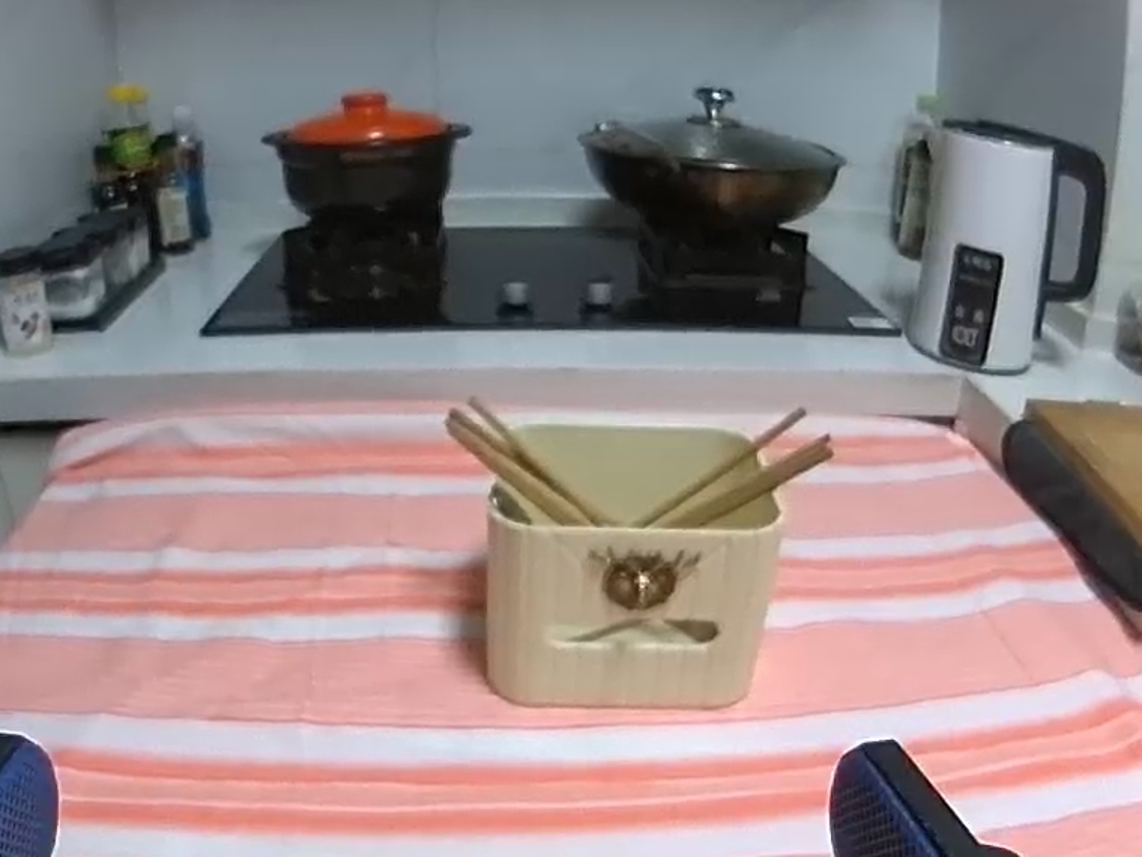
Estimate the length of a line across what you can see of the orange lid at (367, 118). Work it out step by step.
True span: about 15.4 cm
Edges: (311, 118), (441, 118)
Span in the image = 441 - 311 = 130 px
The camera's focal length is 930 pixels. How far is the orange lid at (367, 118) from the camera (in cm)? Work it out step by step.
Distance from the camera = focal length * true span / span in the image = 930 * 15.4 / 130 = 110.2 cm
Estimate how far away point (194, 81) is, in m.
1.27
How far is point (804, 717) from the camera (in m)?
0.51
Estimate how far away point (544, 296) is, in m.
1.01
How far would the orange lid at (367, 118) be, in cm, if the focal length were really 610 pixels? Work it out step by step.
Distance from the camera = focal length * true span / span in the image = 610 * 15.4 / 130 = 72.3 cm
